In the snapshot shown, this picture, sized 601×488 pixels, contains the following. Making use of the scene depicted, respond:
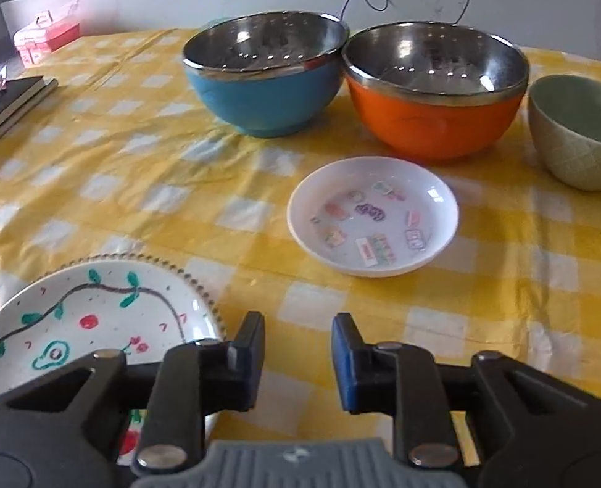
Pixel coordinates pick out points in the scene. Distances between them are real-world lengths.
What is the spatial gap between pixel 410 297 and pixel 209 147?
19.2cm

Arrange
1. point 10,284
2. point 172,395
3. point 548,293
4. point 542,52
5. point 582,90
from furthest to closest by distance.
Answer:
point 542,52 → point 582,90 → point 10,284 → point 548,293 → point 172,395

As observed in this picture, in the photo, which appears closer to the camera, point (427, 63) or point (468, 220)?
point (468, 220)

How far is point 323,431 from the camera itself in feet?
0.59

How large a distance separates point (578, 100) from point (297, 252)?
22.9 cm

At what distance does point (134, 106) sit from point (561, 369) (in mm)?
399

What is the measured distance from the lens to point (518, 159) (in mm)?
294

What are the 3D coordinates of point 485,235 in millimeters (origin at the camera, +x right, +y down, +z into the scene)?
(105, -4, 249)

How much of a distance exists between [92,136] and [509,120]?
334mm

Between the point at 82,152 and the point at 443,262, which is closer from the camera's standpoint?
the point at 443,262

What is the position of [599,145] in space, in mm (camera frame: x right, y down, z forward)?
(169, -53, 218)

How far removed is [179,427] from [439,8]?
149.7cm

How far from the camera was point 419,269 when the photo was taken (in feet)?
0.78

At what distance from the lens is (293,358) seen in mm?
208

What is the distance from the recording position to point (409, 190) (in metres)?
0.28

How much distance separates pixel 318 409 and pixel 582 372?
124mm

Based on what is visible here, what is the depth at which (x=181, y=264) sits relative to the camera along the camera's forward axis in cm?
25.5

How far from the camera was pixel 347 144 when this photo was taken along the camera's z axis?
0.32 m

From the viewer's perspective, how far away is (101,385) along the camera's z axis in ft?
0.25

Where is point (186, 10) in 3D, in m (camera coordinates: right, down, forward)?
(-0.430, -0.865, 1.536)

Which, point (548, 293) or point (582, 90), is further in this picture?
point (582, 90)

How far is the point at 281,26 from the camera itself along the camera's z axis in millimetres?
345

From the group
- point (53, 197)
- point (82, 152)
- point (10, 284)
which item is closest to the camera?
point (10, 284)
